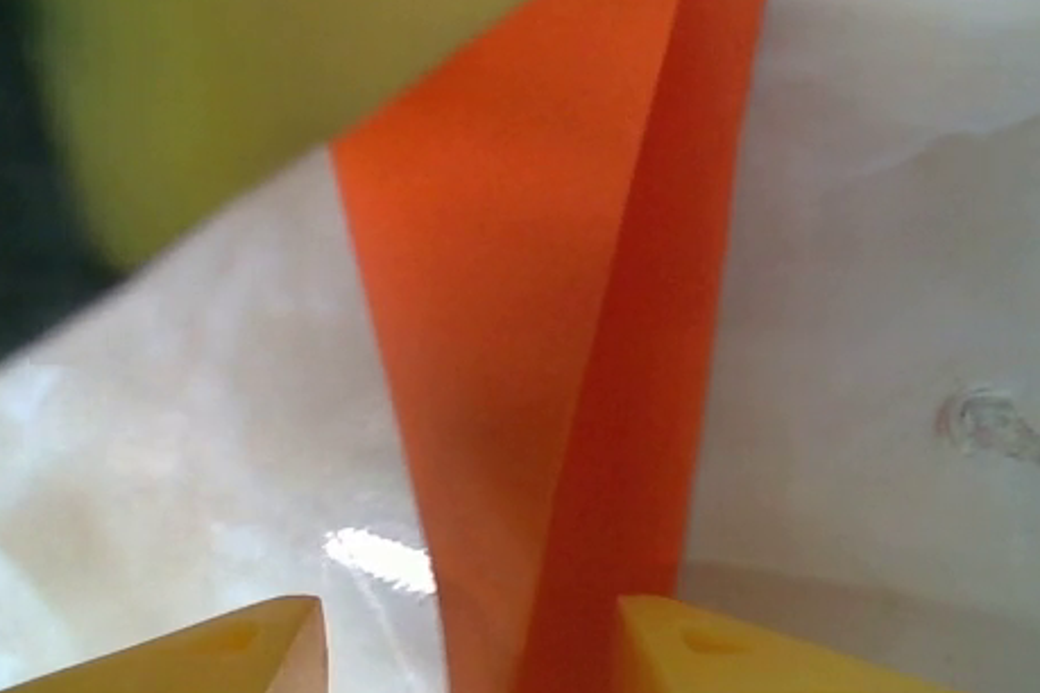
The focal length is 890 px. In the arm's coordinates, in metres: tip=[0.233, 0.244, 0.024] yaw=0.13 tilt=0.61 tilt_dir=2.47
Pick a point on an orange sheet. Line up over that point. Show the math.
Orange sheet: pixel (538, 200)
Where the gripper would land: (520, 595)
Error right in the image ≈ 0.003 m
Error up in the image ≈ 0.047 m
Image right, in the arm's axes = (cos(yaw), sin(yaw)) = (cos(0.13), sin(0.13)) = (0.992, 0.130)
Image up, in the arm's axes = (-sin(yaw), cos(yaw)) = (-0.130, 0.992)
Move = error right × image right + error up × image up = 0.003 × (0.992, 0.130) + 0.047 × (-0.130, 0.992) = (-0.003, 0.047) m
Target = tip + move = (0.233, 0.244) + (-0.003, 0.047) = (0.230, 0.291) m
Length of the move = √((-0.003)² + 0.047²) = 0.047 m
Lined up already (within 0.02 m)? 0.047 ≥ 0.02, so no
